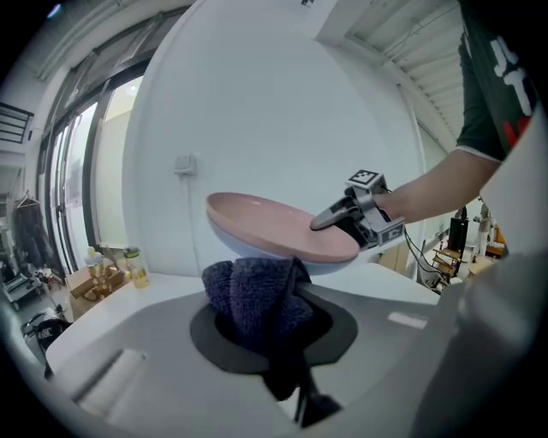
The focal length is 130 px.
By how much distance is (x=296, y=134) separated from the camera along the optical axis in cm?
56.5

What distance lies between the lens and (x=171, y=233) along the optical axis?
0.518 meters

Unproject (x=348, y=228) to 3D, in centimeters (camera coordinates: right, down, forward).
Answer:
(16.4, 2.5, 24.9)

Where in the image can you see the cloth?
[254,298]

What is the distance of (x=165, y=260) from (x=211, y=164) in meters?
0.522

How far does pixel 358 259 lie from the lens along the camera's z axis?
65.7cm

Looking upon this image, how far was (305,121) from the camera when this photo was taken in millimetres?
562

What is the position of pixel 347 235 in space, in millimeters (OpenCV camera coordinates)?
(149, 36, 228)

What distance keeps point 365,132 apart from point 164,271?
4.679 feet

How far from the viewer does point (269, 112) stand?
528 mm

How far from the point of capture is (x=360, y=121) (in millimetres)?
617

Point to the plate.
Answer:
(275,228)

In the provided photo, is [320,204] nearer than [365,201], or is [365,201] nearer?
[365,201]

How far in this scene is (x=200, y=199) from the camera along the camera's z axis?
1.743 feet

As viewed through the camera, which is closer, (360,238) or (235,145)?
(360,238)

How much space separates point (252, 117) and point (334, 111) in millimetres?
483

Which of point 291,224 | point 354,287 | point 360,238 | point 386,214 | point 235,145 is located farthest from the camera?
point 235,145

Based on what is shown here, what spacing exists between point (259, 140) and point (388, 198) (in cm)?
54.4

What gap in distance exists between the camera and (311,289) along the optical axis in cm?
8.1
